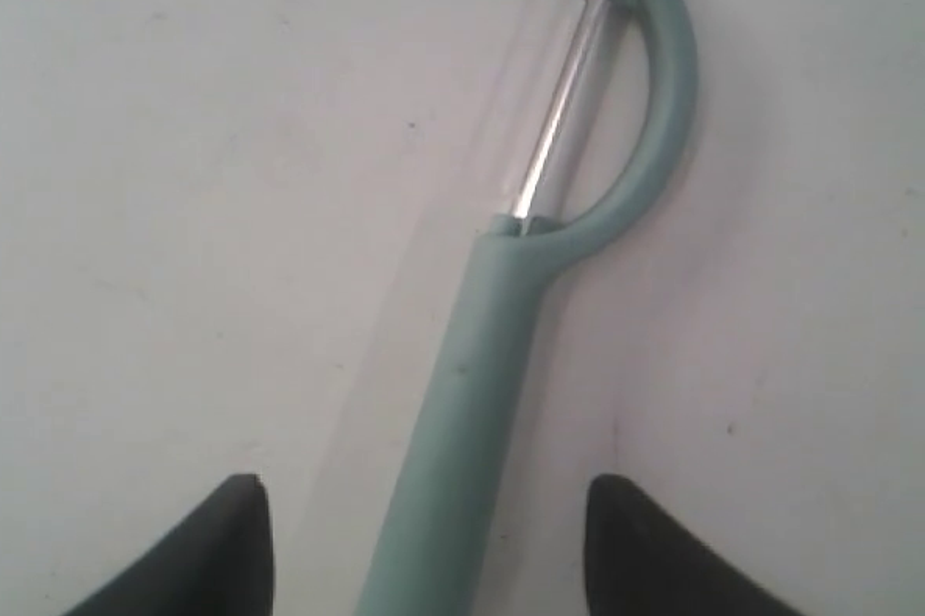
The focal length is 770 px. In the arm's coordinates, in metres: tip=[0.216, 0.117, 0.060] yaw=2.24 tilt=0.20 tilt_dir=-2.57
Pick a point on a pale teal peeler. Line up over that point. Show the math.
Pale teal peeler: at (473, 415)
Spot straight below the gripper: (412, 456)
Offset right in the picture ≈ 0.012 m
Offset up in the picture ≈ 0.010 m
Picture right, in the arm's axes = (cos(yaw), sin(yaw)) = (cos(2.24), sin(2.24)) = (-0.620, 0.784)
Picture up, in the arm's axes = (-sin(yaw), cos(yaw)) = (-0.784, -0.620)
Move = offset right × picture right + offset up × picture up = 0.012 × (-0.620, 0.784) + 0.010 × (-0.784, -0.620) = (-0.015, 0.003) m
Goal = tip + move = (0.216, 0.117) + (-0.015, 0.003) = (0.201, 0.120) m
Length of the move = √((-0.015)² + 0.003²) = 0.015 m
Lined up to begin with (within 0.02 m)? 0.015 < 0.02, so yes
